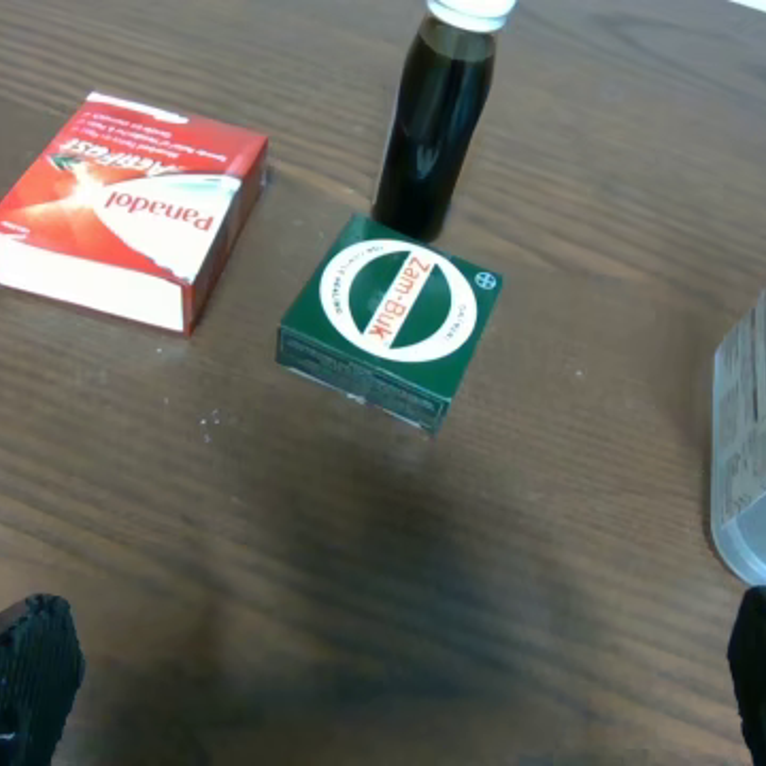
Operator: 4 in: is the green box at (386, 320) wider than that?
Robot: no
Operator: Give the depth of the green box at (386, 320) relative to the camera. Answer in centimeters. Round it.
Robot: 24 cm
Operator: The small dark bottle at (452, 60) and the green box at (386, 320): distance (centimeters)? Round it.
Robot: 9 cm
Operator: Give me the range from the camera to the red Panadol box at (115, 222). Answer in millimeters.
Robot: 234 mm
